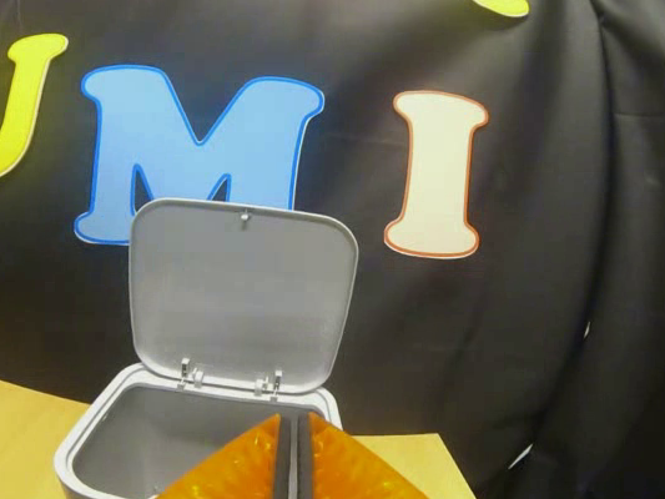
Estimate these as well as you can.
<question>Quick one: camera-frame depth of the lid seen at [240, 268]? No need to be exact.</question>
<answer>around 32 cm</answer>
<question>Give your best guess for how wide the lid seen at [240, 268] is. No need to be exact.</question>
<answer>around 19 cm</answer>
